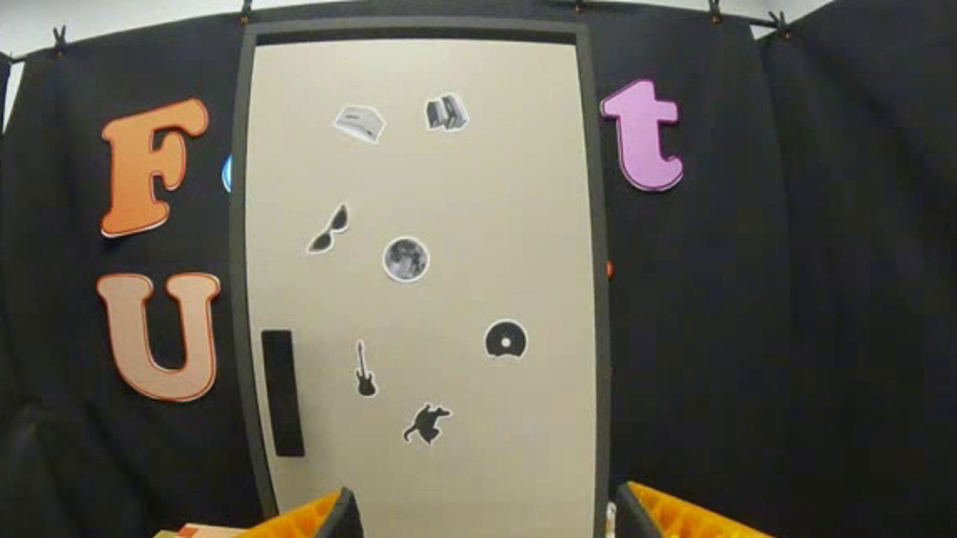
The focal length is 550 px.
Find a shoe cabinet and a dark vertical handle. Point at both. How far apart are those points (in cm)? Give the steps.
Shoe cabinet: pixel (423, 331), depth ≈ 43.4 cm
Dark vertical handle: pixel (281, 393), depth ≈ 41.7 cm
Difference in the image plane ≈ 13.1 cm
Depth difference = 43.4 − 41.7 = 1.7 cm
Total distance = √(difference in the image plane² + depth difference²) = √(13.1² + 1.7²) = 13.2 cm
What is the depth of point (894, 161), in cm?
86.2
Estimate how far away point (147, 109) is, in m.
0.97
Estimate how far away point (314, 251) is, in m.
0.43
